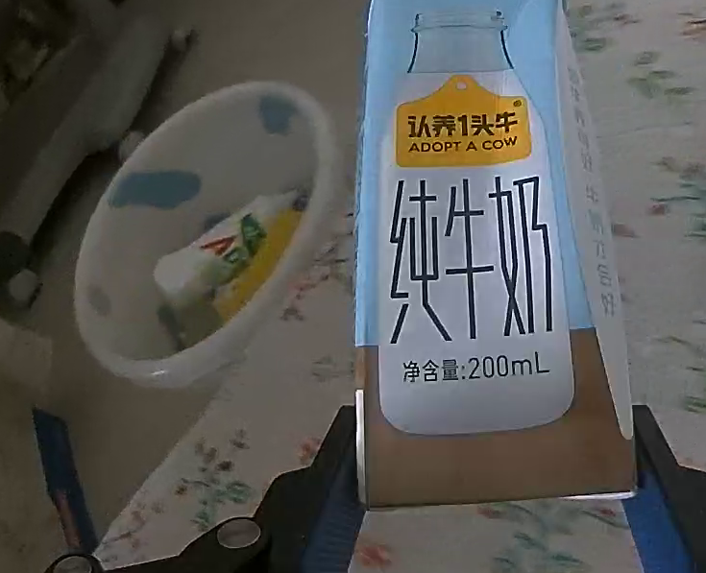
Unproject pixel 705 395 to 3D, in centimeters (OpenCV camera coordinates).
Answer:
(10.7, 3.5, 15.8)

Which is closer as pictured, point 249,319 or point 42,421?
point 249,319

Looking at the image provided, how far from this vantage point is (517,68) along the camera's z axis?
115mm

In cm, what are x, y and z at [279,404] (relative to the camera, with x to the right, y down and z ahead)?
(-3.0, 4.6, 22.8)

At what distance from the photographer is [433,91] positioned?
0.119 meters

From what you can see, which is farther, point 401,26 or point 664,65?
point 664,65

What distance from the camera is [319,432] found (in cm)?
21.4

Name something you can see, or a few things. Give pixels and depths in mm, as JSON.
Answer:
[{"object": "light blue milk carton", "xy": [474, 219], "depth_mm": 106}]

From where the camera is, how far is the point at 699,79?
0.675ft

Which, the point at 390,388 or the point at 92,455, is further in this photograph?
the point at 92,455

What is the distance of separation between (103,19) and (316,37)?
0.429 metres

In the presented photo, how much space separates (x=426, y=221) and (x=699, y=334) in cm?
11.7

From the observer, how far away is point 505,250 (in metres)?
0.102

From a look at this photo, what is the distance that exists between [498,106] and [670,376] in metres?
0.110

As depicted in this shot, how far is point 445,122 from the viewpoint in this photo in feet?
0.376

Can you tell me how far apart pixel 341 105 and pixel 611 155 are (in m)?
0.627

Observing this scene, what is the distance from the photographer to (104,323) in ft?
1.092

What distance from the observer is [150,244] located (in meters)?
0.397
